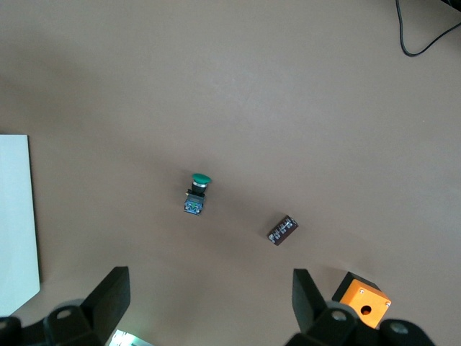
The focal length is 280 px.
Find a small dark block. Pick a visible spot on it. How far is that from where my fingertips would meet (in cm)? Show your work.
Where the fingertips would meet: pixel (213, 275), depth ~ 16.4 cm
Small dark block: pixel (282, 231), depth ~ 57.0 cm
Ahead = object depth - fingertip depth = 57.0 - 16.4 = 40.6 cm
Right of the fingertips ~ 11.4 cm
Down from the fingertips ~ 5.6 cm
Distance = sqrt(ahead**2 + right**2 + down**2) = sqrt(40.6**2 + 11.4**2 + 5.6**2) = 42.5 cm
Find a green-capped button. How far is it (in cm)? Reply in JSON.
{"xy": [197, 193], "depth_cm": 56.5}
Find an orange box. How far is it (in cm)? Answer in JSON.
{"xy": [361, 305], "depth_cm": 54.9}
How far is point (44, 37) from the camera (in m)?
0.551
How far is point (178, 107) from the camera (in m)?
0.563
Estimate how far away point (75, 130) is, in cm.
57.9
